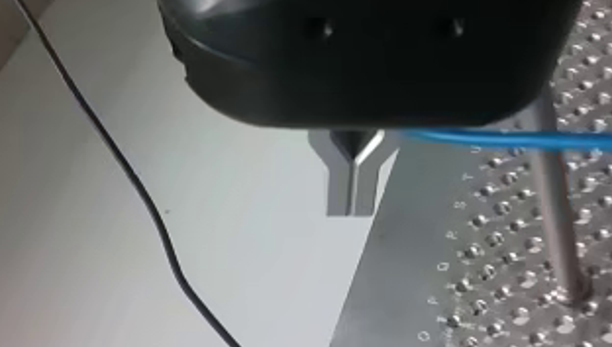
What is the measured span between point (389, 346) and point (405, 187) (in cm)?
10.1

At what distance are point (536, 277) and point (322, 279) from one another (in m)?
0.898

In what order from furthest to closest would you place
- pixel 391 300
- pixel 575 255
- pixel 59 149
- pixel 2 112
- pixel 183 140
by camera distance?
pixel 2 112, pixel 59 149, pixel 183 140, pixel 391 300, pixel 575 255

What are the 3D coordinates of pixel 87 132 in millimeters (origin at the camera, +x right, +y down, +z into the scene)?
(-660, -124, 1801)

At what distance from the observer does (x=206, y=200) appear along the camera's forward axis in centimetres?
144.7

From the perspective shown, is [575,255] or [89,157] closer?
[575,255]

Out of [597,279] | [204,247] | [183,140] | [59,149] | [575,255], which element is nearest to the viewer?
[575,255]

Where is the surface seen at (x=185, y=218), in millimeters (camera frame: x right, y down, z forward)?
(-291, 109, 1434)

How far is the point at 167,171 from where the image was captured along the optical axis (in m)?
1.571

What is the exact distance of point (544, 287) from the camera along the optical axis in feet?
0.966

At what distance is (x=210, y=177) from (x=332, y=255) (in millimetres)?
437

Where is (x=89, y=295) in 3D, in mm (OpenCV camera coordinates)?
(-504, 283, 1389)

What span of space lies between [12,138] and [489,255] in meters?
1.969

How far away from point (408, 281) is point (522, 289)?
5.9cm

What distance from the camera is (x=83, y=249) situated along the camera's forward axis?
1.490m

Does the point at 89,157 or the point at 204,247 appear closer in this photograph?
the point at 204,247

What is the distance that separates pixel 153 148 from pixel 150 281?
45.8 cm

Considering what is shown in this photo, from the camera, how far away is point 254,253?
1285mm

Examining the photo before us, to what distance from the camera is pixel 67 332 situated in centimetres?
135.2

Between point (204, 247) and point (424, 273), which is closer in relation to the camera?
point (424, 273)

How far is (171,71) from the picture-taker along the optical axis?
187.1 centimetres

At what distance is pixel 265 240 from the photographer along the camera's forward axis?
1.299 meters

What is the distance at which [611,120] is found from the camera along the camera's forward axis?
33.5cm
